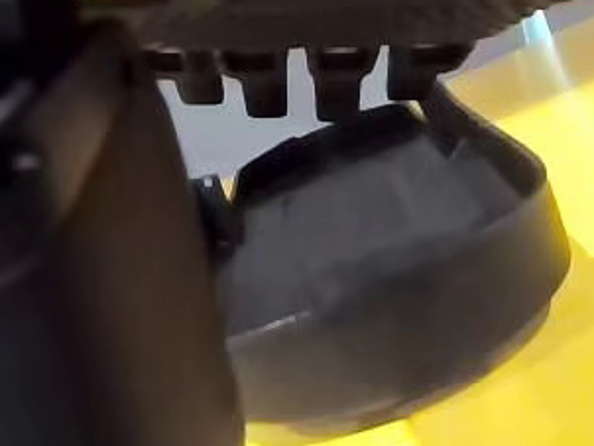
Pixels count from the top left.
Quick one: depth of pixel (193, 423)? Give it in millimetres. The depth is 69 mm.
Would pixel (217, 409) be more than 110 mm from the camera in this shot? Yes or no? No
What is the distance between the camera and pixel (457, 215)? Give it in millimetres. Depth: 195 mm.
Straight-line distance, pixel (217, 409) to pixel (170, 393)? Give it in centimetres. Straight line: 1.2 cm.
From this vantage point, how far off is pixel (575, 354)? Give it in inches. Roughly 6.6 in from the viewpoint.
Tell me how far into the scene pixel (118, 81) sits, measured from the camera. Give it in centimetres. Depth: 6.0 cm.
